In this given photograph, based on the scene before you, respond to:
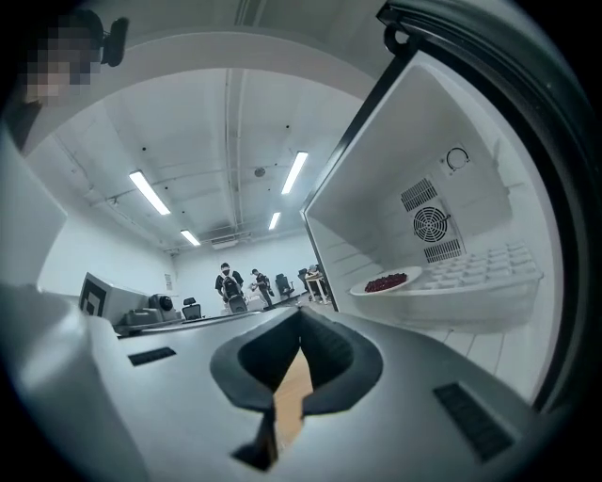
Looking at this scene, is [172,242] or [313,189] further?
[172,242]

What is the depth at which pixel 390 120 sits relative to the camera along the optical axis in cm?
13.1

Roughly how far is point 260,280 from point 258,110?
434.1 cm

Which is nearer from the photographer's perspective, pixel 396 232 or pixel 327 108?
pixel 396 232

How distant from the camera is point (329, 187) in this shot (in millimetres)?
267

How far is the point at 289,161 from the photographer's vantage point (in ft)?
10.30

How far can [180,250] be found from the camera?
430.5 cm

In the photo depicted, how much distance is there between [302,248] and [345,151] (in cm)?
500.9

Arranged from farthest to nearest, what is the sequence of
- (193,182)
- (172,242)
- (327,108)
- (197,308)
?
(172,242) > (197,308) > (193,182) > (327,108)

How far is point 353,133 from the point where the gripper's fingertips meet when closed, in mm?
220

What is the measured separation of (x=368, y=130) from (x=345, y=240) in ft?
0.89

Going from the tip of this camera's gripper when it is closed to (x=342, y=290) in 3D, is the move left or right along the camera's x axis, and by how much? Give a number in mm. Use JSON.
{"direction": "right", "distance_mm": 109}

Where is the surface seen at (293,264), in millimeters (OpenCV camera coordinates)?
(-294, 882, 4986)

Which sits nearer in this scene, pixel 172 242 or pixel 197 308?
pixel 197 308

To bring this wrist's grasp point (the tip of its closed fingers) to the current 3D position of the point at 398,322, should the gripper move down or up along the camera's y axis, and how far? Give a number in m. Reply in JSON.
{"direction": "down", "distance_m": 0.191}

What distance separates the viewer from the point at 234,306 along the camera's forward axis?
58.71 inches

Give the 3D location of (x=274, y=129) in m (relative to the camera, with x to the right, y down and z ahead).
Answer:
(-0.502, -2.037, 2.231)

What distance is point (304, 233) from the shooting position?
5.31 meters

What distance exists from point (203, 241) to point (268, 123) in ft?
12.92

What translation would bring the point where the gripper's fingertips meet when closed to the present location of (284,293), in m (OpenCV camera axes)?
(-0.571, 1.812, 4.605)

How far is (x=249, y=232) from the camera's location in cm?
481.9

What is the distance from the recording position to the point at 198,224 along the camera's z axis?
3.75 m

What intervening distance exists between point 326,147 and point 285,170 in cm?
116.3

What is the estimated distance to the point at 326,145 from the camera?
3004mm

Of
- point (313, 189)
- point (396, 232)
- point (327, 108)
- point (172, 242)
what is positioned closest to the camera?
point (313, 189)

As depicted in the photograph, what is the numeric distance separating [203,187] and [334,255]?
3.44 m

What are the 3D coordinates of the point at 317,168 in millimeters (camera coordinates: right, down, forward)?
(445, -1962, 3662)
